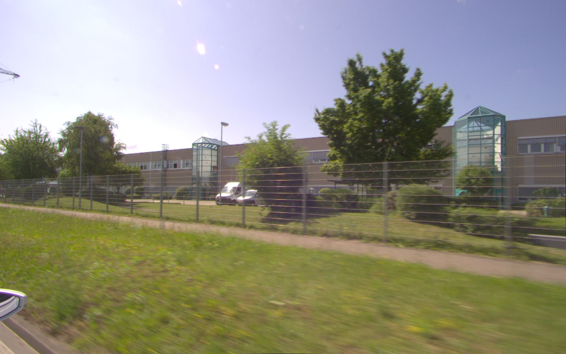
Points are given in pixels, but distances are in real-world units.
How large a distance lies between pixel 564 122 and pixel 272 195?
38.5 metres

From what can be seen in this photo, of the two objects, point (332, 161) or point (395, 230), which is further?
point (332, 161)

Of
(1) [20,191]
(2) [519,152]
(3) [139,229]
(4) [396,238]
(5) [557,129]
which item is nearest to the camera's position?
(4) [396,238]

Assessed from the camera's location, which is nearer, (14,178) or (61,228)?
(61,228)

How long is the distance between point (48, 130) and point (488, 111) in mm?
49267

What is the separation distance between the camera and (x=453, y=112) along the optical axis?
15390 millimetres

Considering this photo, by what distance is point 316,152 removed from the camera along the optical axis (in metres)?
46.7

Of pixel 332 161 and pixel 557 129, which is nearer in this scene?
pixel 332 161

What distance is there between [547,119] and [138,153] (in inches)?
2906

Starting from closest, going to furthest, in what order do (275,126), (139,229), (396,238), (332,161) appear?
(396,238), (139,229), (275,126), (332,161)

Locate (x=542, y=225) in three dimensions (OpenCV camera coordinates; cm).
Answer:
(978, 158, 1093)

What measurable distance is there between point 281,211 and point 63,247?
6860 mm

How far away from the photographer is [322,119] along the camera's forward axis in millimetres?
15341

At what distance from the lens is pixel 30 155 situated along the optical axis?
28.8 metres

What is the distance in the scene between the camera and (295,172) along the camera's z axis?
39.0 feet

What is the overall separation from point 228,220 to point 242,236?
2112mm

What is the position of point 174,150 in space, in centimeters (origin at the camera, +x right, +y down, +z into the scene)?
(-2362, -656, 6277)

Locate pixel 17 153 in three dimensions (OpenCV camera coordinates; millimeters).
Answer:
(-27147, -2806, 29585)

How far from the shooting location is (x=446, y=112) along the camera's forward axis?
1522cm

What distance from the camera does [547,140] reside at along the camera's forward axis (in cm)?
3308

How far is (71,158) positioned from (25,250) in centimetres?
3034

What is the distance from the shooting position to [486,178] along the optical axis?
18.4 m

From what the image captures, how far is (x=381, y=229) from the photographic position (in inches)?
334
